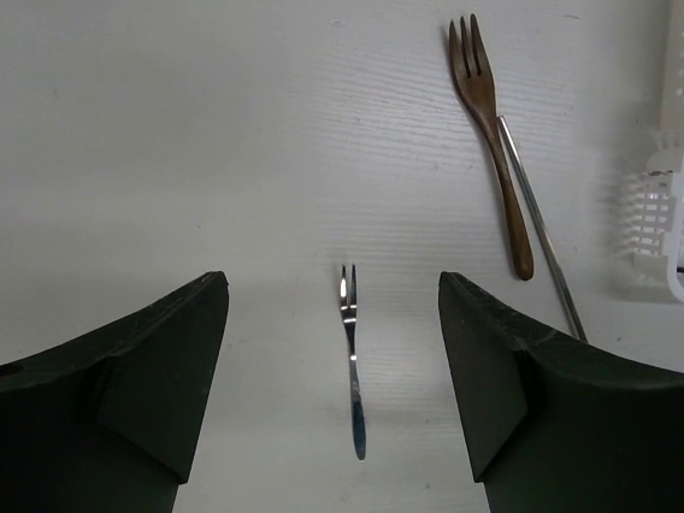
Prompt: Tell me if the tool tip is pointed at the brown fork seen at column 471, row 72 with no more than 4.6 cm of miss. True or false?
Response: false

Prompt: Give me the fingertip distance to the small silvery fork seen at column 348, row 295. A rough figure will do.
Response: 5 in

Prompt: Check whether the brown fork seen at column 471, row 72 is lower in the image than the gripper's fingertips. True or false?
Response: false

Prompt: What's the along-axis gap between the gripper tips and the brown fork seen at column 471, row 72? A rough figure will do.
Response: 7 in

